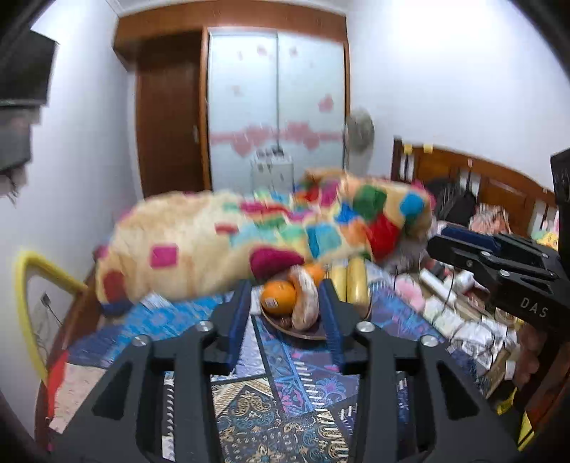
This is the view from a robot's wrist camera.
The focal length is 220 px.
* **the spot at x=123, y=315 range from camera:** 1.7 ft
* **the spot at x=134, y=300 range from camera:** 1.8 ft
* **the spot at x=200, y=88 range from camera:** 5.3 ft
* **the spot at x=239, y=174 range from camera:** 6.9 ft
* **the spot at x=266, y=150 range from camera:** 6.8 ft
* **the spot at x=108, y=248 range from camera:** 1.9 ft
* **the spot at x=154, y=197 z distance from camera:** 8.0 ft
